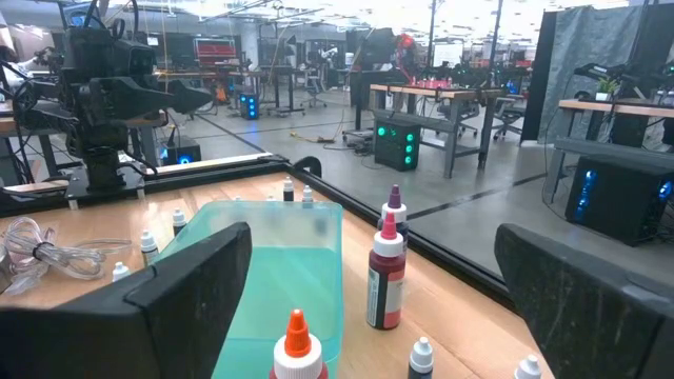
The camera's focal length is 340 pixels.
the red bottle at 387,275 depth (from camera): 0.32 m.
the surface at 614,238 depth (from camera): 2.29 m.
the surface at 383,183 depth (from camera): 3.11 m.
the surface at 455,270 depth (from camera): 0.42 m.
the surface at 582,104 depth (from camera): 2.44 m.
